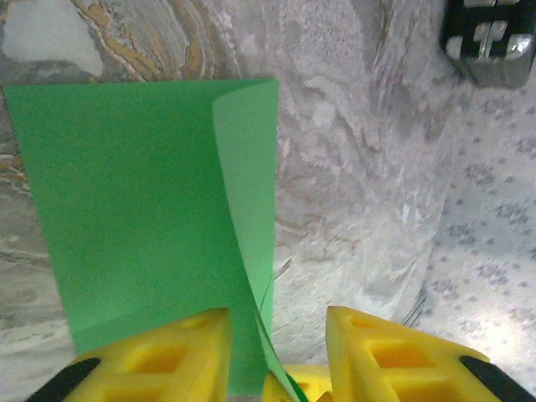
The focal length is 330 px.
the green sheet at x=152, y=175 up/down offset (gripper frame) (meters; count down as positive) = -0.04
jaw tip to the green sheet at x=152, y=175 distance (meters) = 0.06
